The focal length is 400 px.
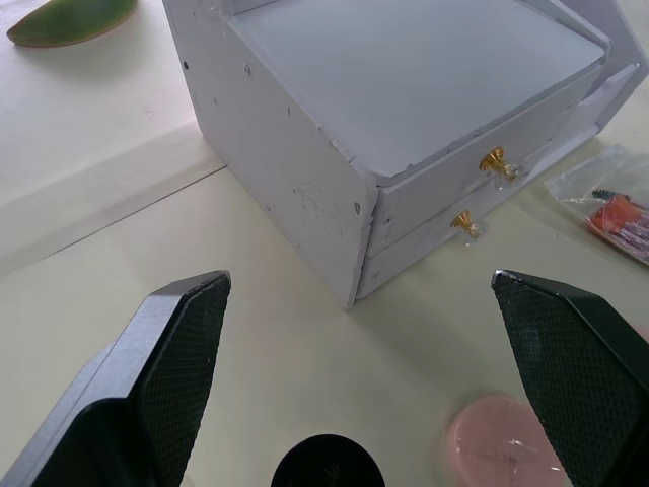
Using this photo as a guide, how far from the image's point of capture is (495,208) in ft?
0.938

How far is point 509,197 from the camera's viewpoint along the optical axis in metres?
0.292

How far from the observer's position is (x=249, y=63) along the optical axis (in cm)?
17.8

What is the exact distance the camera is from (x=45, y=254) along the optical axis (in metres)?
0.262

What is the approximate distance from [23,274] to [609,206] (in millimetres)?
397

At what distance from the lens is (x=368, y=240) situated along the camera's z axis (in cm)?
17.3

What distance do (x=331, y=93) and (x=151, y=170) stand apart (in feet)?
0.624

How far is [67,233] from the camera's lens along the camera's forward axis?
0.888 ft

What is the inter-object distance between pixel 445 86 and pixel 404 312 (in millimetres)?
130

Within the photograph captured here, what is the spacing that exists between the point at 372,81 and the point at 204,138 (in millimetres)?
189

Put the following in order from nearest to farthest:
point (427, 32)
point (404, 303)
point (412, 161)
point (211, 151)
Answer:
point (412, 161) → point (427, 32) → point (404, 303) → point (211, 151)

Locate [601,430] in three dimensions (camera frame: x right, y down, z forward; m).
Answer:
(0.045, 0.030, 0.063)

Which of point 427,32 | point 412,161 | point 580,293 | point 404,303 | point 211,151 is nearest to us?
point 580,293

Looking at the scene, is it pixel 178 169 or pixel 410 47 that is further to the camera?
pixel 178 169

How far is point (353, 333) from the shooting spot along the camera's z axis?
23.6 cm

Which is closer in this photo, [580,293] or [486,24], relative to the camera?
[580,293]

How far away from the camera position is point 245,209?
0.930ft

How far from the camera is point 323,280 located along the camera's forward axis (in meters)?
0.246

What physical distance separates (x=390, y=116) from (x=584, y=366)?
0.389 ft

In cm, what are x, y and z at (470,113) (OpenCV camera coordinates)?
(6.0, -5.3, 16.4)

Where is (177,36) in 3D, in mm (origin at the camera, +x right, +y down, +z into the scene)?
(-88, -125, 240)

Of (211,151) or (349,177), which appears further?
(211,151)

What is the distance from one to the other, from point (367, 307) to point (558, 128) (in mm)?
155
